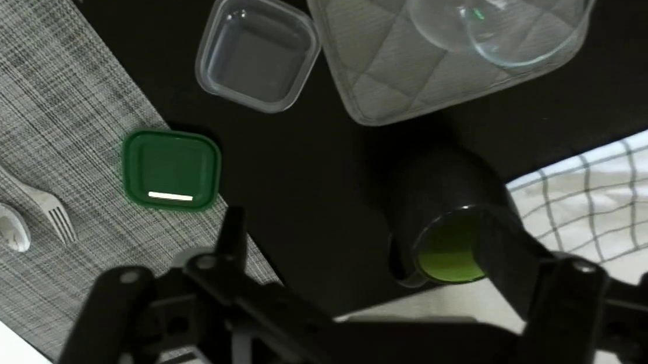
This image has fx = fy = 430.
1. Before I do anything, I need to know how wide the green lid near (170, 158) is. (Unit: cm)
Approx. 9.2 cm
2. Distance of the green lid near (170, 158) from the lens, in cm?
Approx. 40.6 cm
